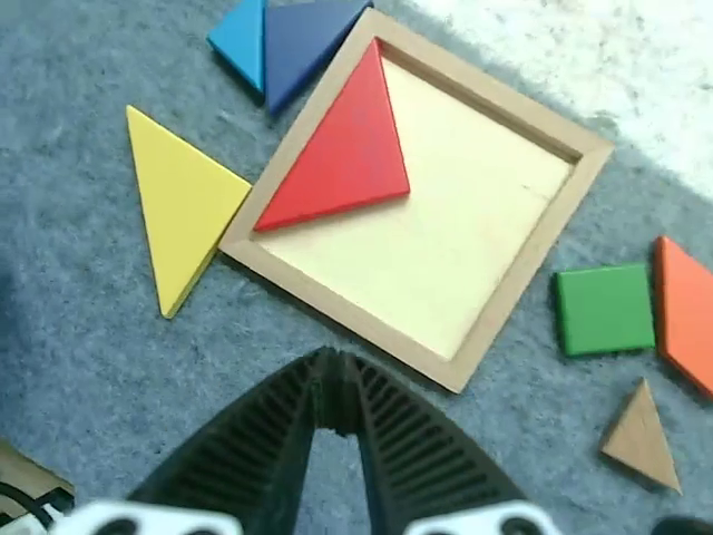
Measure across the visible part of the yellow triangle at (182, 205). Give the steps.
Real size ≈ 4.8 cm
Edges: (141, 213), (246, 195)
Size in the image = √((246 − 141)² + (213 − 195)²) = 107 px
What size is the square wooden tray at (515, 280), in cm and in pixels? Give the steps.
Real size ≈ 12.5 cm
Edges: (338, 322), (489, 76)
Size in the image = √((489 − 338)² + (322 − 76)²) = 289 px
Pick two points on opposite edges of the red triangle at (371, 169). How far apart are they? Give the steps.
Real size ≈ 4.9 cm
Edges: (314, 133), (408, 193)
Size in the image = √((408 − 314)² + (193 − 133)²) = 112 px
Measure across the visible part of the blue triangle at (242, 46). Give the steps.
Real size ≈ 2.3 cm
Edges: (211, 46), (263, 47)
Size in the image = √((263 − 211)² + (47 − 46)²) = 52 px
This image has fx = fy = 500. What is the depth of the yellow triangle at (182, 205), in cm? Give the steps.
Depth = focal length × real size / size in the image = 500 × 4.8 / 107 = 22.4 cm
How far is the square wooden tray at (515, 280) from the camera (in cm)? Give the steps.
Depth = focal length × real size / size in the image = 500 × 12.5 / 289 = 21.6 cm
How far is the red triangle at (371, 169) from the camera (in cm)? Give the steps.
Depth = focal length × real size / size in the image = 500 × 4.9 / 112 = 21.9 cm
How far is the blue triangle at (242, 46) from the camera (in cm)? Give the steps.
Depth = focal length × real size / size in the image = 500 × 2.3 / 52 = 22.1 cm
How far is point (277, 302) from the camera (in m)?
0.227
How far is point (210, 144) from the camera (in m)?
0.233
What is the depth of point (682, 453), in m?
0.212
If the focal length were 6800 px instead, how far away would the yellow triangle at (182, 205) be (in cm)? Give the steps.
Depth = focal length × real size / size in the image = 6800 × 4.8 / 107 = 305.0 cm
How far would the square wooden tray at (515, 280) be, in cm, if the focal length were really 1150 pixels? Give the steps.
Depth = focal length × real size / size in the image = 1150 × 12.5 / 289 = 49.7 cm
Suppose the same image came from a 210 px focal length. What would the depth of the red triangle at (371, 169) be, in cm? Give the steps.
Depth = focal length × real size / size in the image = 210 × 4.9 / 112 = 9.2 cm
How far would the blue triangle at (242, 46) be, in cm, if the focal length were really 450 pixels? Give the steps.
Depth = focal length × real size / size in the image = 450 × 2.3 / 52 = 19.9 cm
